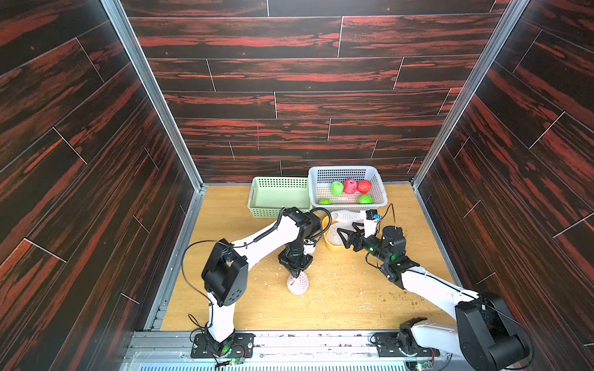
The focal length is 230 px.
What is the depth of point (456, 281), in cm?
94.1
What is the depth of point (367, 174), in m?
1.174
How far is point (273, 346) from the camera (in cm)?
76.5
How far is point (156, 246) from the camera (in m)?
0.910
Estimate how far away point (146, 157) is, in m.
0.842
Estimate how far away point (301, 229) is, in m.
0.616
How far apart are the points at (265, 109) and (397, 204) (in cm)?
76.6
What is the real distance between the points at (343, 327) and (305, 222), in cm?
44.5
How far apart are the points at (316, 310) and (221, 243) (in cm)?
50.2
